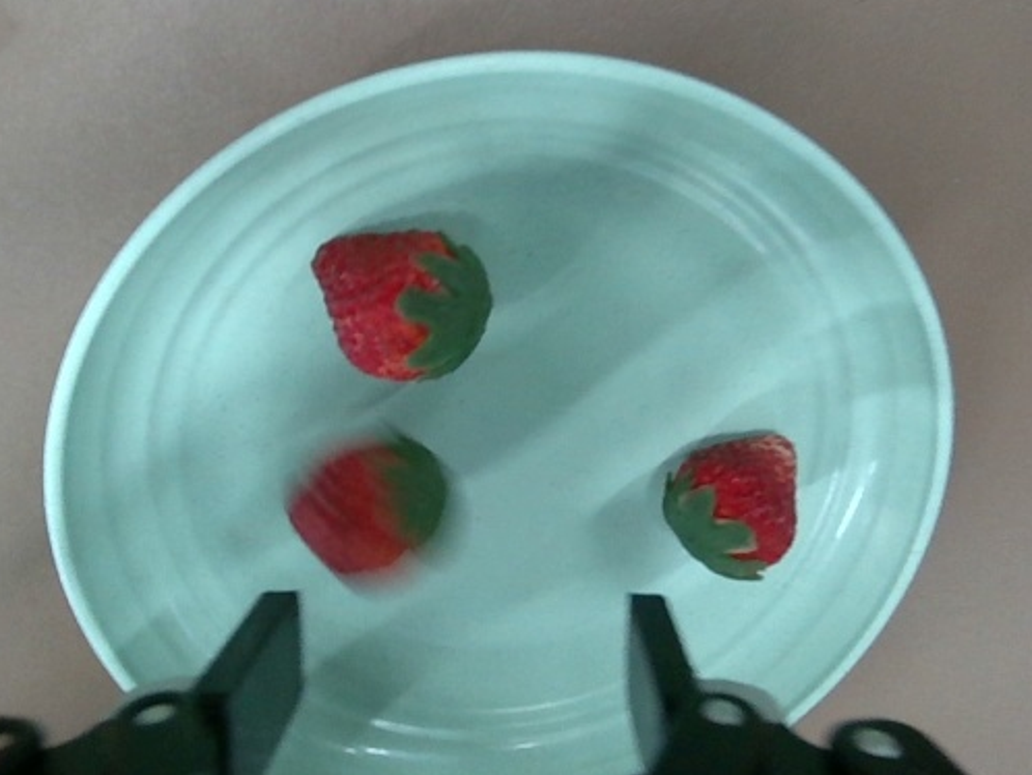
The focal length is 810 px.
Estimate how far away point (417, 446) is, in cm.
18.5
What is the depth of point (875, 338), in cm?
18.0
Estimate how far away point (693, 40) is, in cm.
17.0
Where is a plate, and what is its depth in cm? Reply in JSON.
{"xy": [840, 253], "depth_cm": 17.0}
